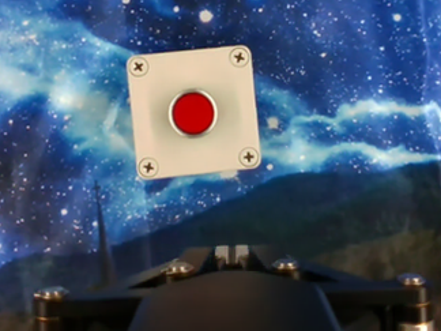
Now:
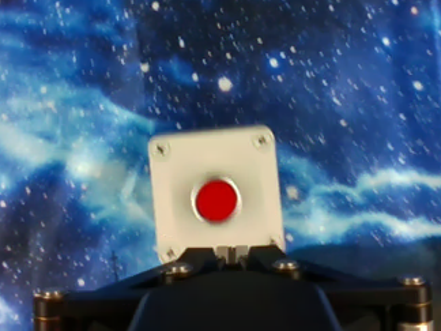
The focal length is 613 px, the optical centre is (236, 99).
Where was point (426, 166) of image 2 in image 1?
[405, 96]
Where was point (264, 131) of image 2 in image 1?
[242, 49]
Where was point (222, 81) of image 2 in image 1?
[203, 13]
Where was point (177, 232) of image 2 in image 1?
[156, 147]
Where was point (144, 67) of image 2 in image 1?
[126, 0]
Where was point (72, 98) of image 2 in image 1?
[54, 31]
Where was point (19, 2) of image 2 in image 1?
out of view
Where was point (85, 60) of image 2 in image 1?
out of view
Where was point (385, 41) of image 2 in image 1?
out of view
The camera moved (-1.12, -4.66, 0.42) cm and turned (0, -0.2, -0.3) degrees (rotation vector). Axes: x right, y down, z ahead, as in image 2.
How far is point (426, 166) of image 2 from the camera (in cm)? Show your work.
In image 1: (405, 96)
Lens distortion: small
With the camera's turn undone = (405, 96) rotated by (0, 0.2, 0.3) degrees = (407, 97)
Disparity in y = 97 - 166 = -69 px
Pixels from centre = 97 - 99 = -2 px
Depth = (focal length * move down - pixels from centre * move ahead) / disparity = (613 * (-4.66) - (-2) * 0.42) / (-69) = (-2856.58 - (-0.84)) / (-69) = -2855.74 / (-69) = 41.4 cm
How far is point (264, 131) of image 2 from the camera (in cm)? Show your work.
In image 1: (242, 49)
Lens distortion: small
With the camera's turn undone = (242, 49) rotated by (0, 0.2, 0.3) degrees = (244, 49)
Disparity in y = 49 - 131 = -82 px
Pixels from centre = 49 - 99 = -50 px
Depth = (focal length * move down - pixels from centre * move ahead) / disparity = (613 * (-4.66) - (-50) * 0.42) / (-82) = (-2856.58 - (-21)) / (-82) = -2835.58 / (-82) = 34.6 cm
